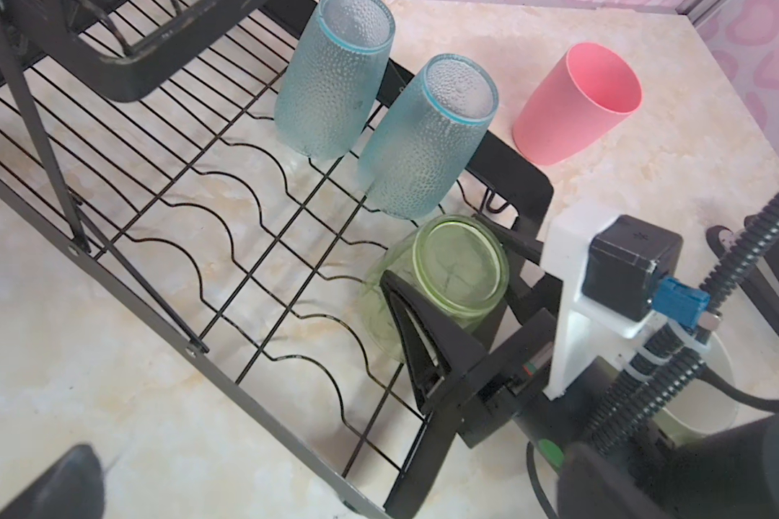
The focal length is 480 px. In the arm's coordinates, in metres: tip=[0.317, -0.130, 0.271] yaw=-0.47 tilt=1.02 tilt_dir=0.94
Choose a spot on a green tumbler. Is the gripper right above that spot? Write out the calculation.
Green tumbler: at (456, 270)
Going straight down, the gripper lands at: (216, 495)
Gap right in the image ≈ 0.126 m
Gap up in the image ≈ 0.112 m
Image right, in the arm's axes = (cos(yaw), sin(yaw)) = (cos(-0.47), sin(-0.47)) = (0.892, -0.453)
Image up, in the arm's axes = (-sin(yaw), cos(yaw)) = (0.453, 0.892)
Move = gap right × image right + gap up × image up = 0.126 × (0.892, -0.453) + 0.112 × (0.453, 0.892) = (0.163, 0.043) m
Goal = tip + move = (0.317, -0.130) + (0.163, 0.043) = (0.480, -0.087) m
Distance to move = √(0.163² + 0.043²) = 0.169 m
Lined up (within 0.02 m)? 0.169 ≥ 0.02, so no
